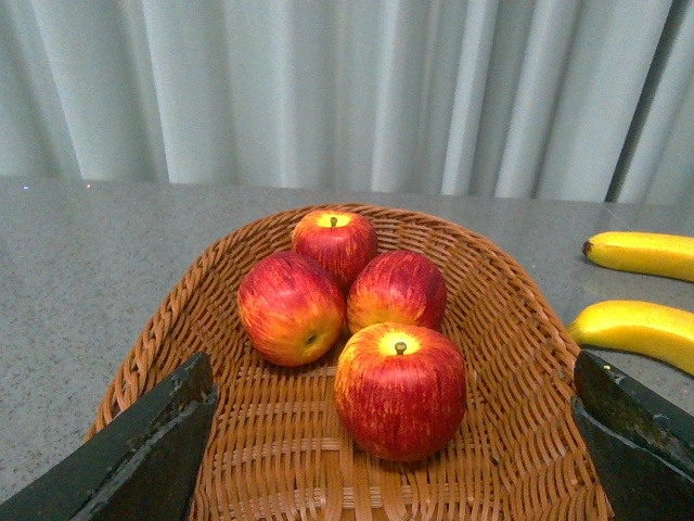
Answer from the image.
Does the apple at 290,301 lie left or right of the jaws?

My answer: left.

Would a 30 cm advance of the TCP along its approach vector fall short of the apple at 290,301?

No

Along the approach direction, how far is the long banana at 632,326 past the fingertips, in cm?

Estimated 17.8 cm.

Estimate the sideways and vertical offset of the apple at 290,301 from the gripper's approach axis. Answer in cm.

You'd move 4.4 cm left and 8.3 cm down.

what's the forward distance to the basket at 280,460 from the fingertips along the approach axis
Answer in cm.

It's 7.0 cm.

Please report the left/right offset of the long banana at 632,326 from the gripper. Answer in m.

Probably 0.206 m right.

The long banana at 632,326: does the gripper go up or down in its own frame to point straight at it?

Go down.

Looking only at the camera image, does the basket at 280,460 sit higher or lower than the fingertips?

The basket at 280,460 is lower in the camera image.

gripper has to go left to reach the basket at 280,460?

Yes

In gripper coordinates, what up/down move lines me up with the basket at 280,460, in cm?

It's 14.0 cm down.

